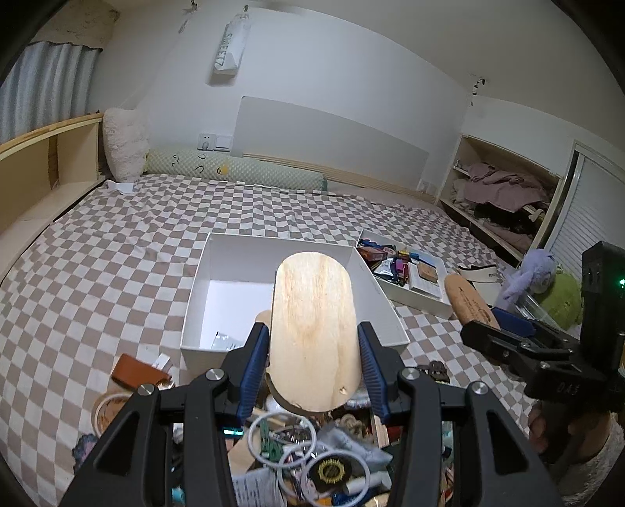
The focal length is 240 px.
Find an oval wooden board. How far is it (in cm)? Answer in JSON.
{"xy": [313, 368], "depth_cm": 9.5}
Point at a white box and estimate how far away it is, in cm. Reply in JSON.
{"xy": [235, 275], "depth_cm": 49.2}
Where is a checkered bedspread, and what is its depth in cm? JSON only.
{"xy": [137, 263], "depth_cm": 45.0}
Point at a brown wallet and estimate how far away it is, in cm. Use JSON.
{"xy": [131, 372], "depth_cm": 24.8}
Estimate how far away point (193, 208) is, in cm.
72.3
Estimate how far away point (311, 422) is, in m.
0.271
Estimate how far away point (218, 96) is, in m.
0.858
